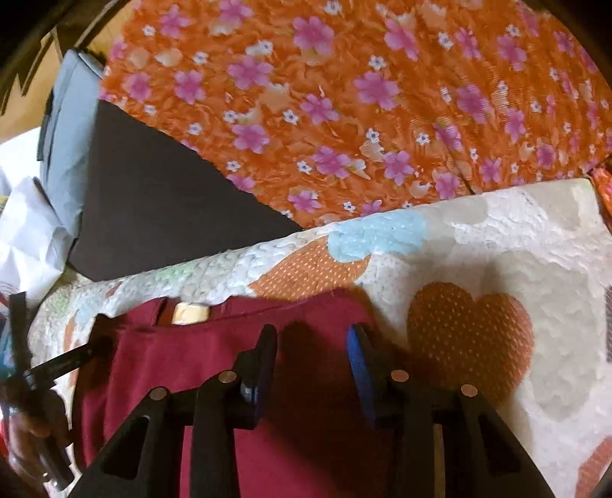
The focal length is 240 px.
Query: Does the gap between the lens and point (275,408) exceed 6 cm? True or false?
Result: true
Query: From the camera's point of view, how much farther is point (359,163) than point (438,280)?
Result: ~4.5 cm
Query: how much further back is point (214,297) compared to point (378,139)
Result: ~4.3 cm
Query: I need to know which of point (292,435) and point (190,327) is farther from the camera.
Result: point (190,327)
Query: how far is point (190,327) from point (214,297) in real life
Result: ~5.0 cm
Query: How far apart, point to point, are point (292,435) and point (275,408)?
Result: ~1.8 cm
